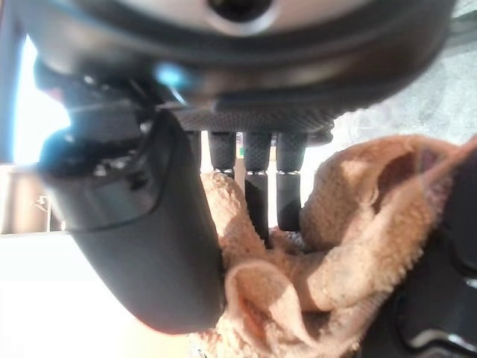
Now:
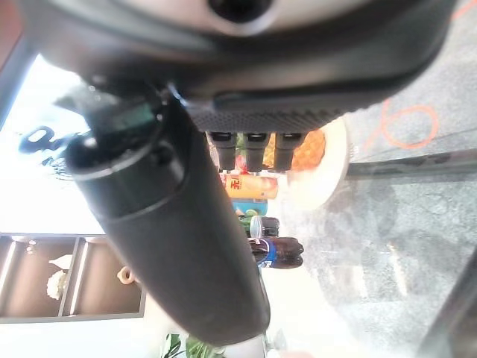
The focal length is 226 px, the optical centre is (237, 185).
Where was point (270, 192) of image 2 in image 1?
hidden
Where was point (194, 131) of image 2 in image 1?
on the gripper
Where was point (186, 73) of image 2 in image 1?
on the gripper
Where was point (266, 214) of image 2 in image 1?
hidden
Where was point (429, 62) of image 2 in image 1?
on the gripper
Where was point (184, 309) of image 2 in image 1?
on the gripper
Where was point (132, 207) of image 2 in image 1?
on the gripper
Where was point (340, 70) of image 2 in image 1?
on the gripper
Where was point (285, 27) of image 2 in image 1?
on the gripper
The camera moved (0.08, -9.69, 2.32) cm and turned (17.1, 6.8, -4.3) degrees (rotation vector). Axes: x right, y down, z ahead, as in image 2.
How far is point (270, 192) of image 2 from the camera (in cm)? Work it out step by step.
In image 1: hidden, so can't triangulate
Depth ≈ 65.9 cm
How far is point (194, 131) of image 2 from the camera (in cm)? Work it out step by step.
In image 1: it moves with the camera, so can't triangulate
Depth ≈ 6.2 cm
